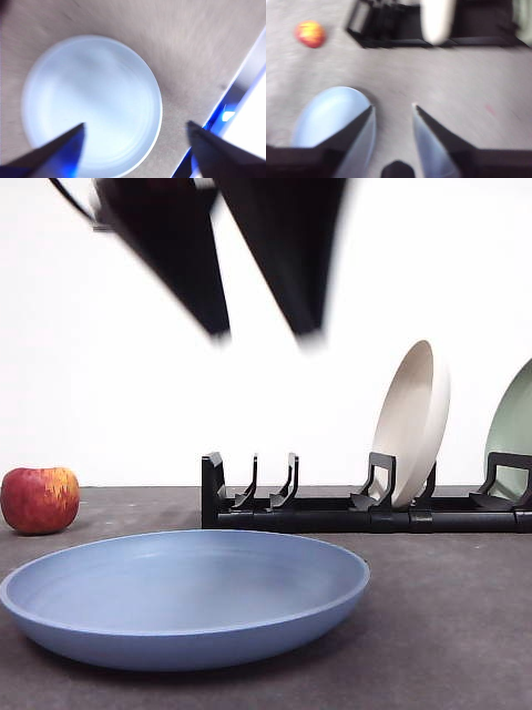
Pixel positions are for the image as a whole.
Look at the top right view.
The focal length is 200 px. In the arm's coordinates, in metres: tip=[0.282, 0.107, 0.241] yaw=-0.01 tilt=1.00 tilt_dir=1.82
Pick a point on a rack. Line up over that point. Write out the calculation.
Rack: pixel (396, 24)
Going straight down, the gripper lands at: (447, 163)
Error right in the image ≈ -0.077 m
Error up in the image ≈ 0.307 m
Image right, in the arm's axes = (cos(yaw), sin(yaw)) = (cos(-0.01), sin(-0.01)) = (1.000, -0.010)
Image up, in the arm's axes = (-sin(yaw), cos(yaw)) = (0.010, 1.000)
Move = error right × image right + error up × image up = -0.077 × (1.000, -0.010) + 0.307 × (0.010, 1.000) = (-0.074, 0.308) m
New position = tip + move = (0.282, 0.107) + (-0.074, 0.308) = (0.208, 0.415) m
Length of the move = √((-0.074)² + 0.308²) = 0.317 m
Lined up to begin with (within 0.02 m)? 0.317 ≥ 0.02, so no
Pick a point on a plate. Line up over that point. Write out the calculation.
Plate: pixel (331, 114)
Going straight down, the gripper lands at: (447, 163)
Error right in the image ≈ -0.246 m
Error up in the image ≈ 0.112 m
Image right, in the arm's axes = (cos(yaw), sin(yaw)) = (cos(-0.01), sin(-0.01)) = (1.000, -0.010)
Image up, in the arm's axes = (-sin(yaw), cos(yaw)) = (0.010, 1.000)
Move = error right × image right + error up × image up = -0.246 × (1.000, -0.010) + 0.112 × (0.010, 1.000) = (-0.245, 0.114) m
New position = tip + move = (0.282, 0.107) + (-0.245, 0.114) = (0.037, 0.221) m
Length of the move = √((-0.245)² + 0.114²) = 0.270 m
Lined up to begin with (within 0.02 m)? 0.270 ≥ 0.02, so no
